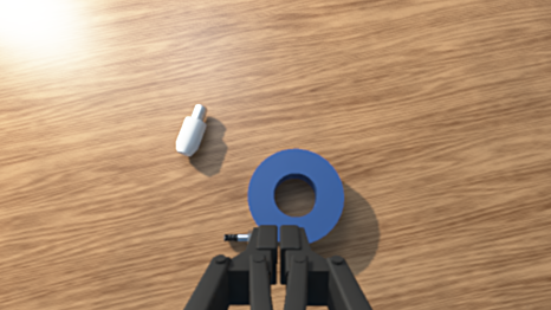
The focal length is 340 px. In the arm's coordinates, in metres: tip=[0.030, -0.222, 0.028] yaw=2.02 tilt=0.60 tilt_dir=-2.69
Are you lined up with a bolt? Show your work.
Bolt: at (238, 237)
Where the gripper would land, going straight down: (279, 245)
Gap right in the picture ~ -0.030 m
Gap up in the picture ~ 0.005 m
Picture right, in the arm's axes = (cos(yaw), sin(yaw)) = (cos(2.02), sin(2.02)) = (-0.434, 0.901)
Picture up, in the arm's axes = (-sin(yaw), cos(yaw)) = (-0.901, -0.434)
Move = gap right * picture right + gap up * picture up = -0.030 * (-0.434, 0.901) + 0.005 * (-0.901, -0.434) = (0.009, -0.029) m
New position = tip + move = (0.030, -0.222) + (0.009, -0.029) = (0.039, -0.251) m
Distance to move = sqrt(0.009**2 + (-0.029)**2) = 0.030 m
Lined up (within 0.02 m)? 0.030 >= 0.02, so no
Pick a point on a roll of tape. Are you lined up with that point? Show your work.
Roll of tape: at (302, 170)
Where the gripper would land, going straight down: (279, 245)
Gap right in the picture ~ 0.017 m
Gap up in the picture ~ 0.053 m
Picture right, in the arm's axes = (cos(yaw), sin(yaw)) = (cos(2.02), sin(2.02)) = (-0.434, 0.901)
Picture up, in the arm's axes = (-sin(yaw), cos(yaw)) = (-0.901, -0.434)
Move = gap right * picture right + gap up * picture up = 0.017 * (-0.434, 0.901) + 0.053 * (-0.901, -0.434) = (-0.055, -0.008) m
New position = tip + move = (0.030, -0.222) + (-0.055, -0.008) = (-0.025, -0.230) m
Distance to move = sqrt((-0.055)**2 + (-0.008)**2) = 0.056 m
Lined up (within 0.02 m)? 0.056 >= 0.02, so no
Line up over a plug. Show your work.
Plug: at (192, 131)
Where the gripper would land, going straight down: (279, 245)
Gap right in the picture ~ -0.067 m
Gap up in the picture ~ 0.084 m
Picture right, in the arm's axes = (cos(yaw), sin(yaw)) = (cos(2.02), sin(2.02)) = (-0.434, 0.901)
Picture up, in the arm's axes = (-sin(yaw), cos(yaw)) = (-0.901, -0.434)
Move = gap right * picture right + gap up * picture up = -0.067 * (-0.434, 0.901) + 0.084 * (-0.901, -0.434) = (-0.047, -0.097) m
New position = tip + move = (0.030, -0.222) + (-0.047, -0.097) = (-0.017, -0.319) m
Distance to move = sqrt((-0.047)**2 + (-0.097)**2) = 0.108 m
Lined up to begin with (within 0.02 m)? 0.108 >= 0.02, so no
